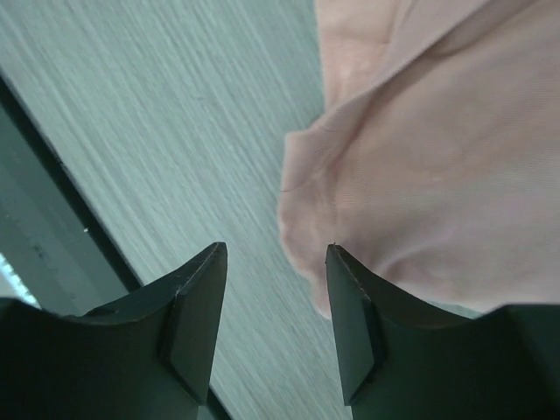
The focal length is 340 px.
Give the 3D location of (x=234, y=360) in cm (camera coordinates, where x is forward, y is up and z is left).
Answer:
(24.8, -11.0, 3.4)

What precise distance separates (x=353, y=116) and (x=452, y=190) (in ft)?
0.180

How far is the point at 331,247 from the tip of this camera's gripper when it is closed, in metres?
0.025

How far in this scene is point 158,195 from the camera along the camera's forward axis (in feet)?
0.701

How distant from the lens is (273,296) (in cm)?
21.4

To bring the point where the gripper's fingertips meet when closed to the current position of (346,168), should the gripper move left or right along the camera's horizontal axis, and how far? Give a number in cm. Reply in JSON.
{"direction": "right", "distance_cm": 3.5}

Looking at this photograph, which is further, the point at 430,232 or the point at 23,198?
the point at 23,198

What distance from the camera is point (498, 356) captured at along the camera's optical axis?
0.037 m

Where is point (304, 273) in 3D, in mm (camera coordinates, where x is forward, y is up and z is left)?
(192, -36, -13)

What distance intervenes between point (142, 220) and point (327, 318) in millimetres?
135

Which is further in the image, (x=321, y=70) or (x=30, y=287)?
(x=30, y=287)

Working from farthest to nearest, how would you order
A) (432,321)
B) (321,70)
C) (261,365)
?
(261,365) > (321,70) > (432,321)

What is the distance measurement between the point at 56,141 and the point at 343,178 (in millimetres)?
191

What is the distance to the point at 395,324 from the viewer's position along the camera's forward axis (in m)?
0.061

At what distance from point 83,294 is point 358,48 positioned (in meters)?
0.269

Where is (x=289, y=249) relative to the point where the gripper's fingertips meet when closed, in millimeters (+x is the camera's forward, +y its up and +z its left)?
(38, -4, -7)

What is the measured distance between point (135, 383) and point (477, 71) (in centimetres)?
15.4

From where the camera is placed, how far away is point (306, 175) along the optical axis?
0.169 meters

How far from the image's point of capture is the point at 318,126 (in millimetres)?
154

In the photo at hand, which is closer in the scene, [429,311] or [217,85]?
[429,311]

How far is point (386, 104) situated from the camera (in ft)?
0.495

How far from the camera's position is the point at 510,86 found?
133mm

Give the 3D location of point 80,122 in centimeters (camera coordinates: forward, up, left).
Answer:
(21.2, 5.4, 12.6)

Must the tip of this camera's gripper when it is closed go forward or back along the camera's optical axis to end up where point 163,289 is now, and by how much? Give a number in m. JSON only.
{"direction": "back", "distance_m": 0.058}

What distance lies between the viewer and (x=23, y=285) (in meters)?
0.297

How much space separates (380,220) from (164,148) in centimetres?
12.7

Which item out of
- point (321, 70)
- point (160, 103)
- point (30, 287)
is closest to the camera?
point (321, 70)
